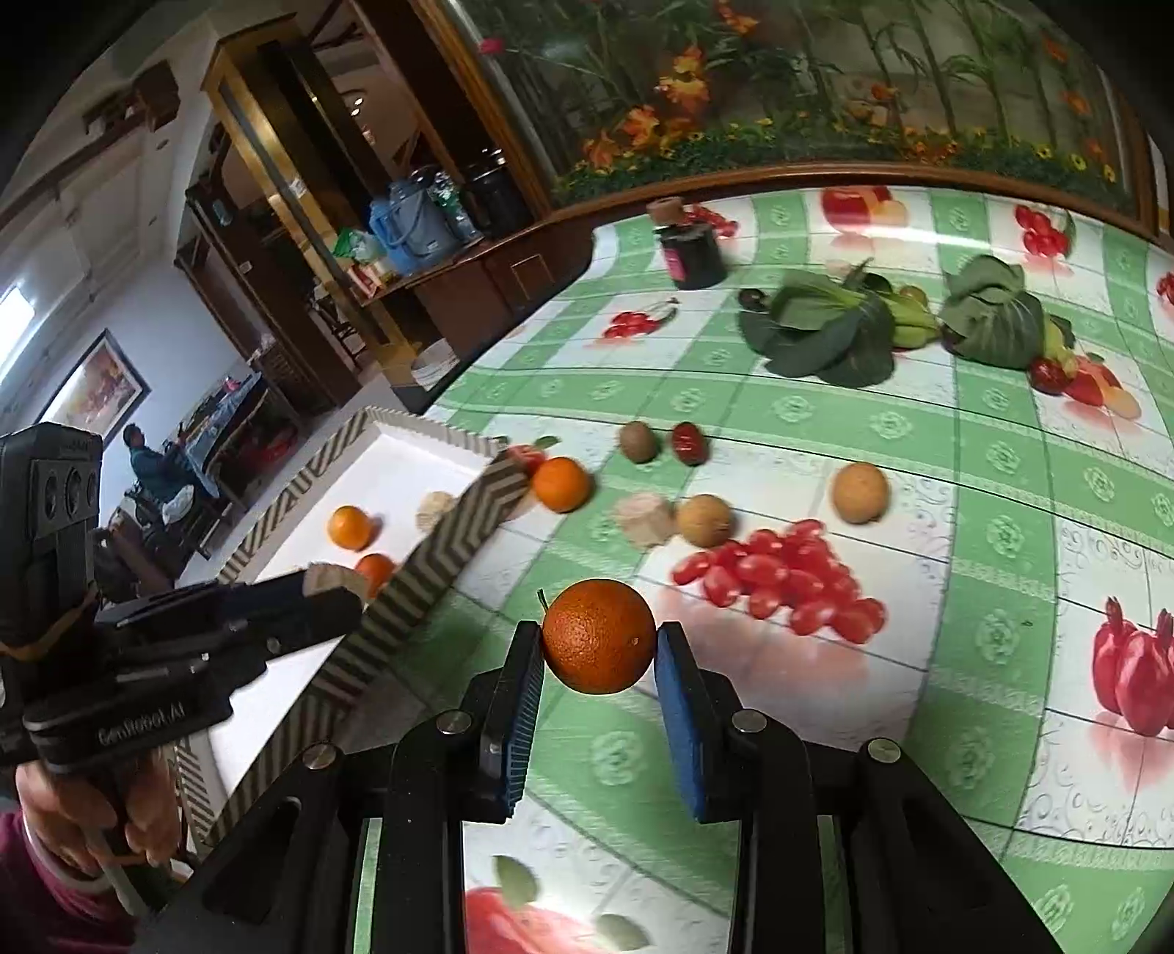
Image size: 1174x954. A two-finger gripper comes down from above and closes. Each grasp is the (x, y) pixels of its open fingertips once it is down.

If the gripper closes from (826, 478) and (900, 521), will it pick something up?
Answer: Yes

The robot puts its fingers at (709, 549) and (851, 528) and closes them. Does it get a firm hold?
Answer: No

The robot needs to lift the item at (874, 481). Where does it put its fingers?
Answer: [[840, 556], [875, 462]]

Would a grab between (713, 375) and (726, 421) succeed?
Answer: No

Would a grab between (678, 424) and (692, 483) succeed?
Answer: Yes

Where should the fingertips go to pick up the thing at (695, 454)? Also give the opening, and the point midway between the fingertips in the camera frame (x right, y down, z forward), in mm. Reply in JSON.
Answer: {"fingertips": [[663, 465], [721, 443]], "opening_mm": 35, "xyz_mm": [55, -37, 240]}

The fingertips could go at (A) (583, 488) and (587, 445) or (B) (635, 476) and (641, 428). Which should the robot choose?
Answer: B

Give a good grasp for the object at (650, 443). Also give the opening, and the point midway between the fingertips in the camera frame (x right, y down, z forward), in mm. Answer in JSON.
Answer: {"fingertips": [[614, 468], [659, 430]], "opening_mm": 37, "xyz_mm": [27, -42, 259]}

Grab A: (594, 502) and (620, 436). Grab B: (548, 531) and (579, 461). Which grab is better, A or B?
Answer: B

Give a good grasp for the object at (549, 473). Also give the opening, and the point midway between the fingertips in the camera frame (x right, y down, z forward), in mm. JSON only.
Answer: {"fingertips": [[553, 539], [576, 455]], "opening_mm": 64, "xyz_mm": [-14, -16, 256]}

